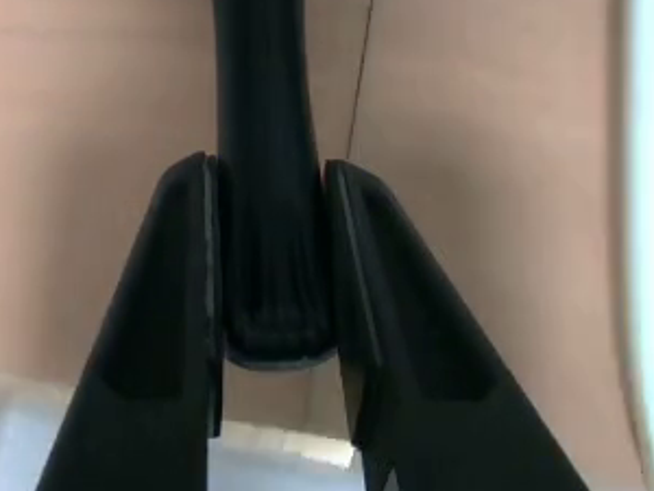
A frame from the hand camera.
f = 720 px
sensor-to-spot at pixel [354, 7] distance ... 202 millimeters
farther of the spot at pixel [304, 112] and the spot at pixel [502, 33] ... the spot at pixel [502, 33]
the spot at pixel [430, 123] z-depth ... 196 millimeters
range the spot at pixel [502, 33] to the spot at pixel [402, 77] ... 32 millimeters
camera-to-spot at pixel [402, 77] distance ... 199 millimeters
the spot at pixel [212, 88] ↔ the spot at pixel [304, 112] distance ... 61 millimeters
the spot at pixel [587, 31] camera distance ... 207 millimeters
